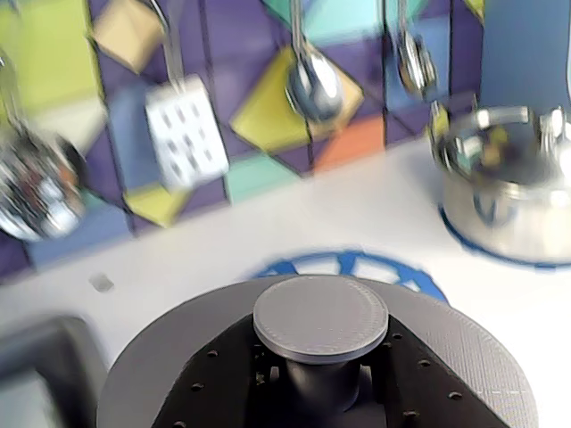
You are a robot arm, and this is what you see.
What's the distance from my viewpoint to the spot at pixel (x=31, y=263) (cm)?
29.5
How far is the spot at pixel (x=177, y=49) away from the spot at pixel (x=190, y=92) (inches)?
0.9
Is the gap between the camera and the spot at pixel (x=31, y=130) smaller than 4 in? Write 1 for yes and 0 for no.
0
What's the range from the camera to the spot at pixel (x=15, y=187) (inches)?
10.0
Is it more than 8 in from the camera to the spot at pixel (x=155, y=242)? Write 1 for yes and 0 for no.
1
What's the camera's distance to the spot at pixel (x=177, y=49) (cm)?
28.9
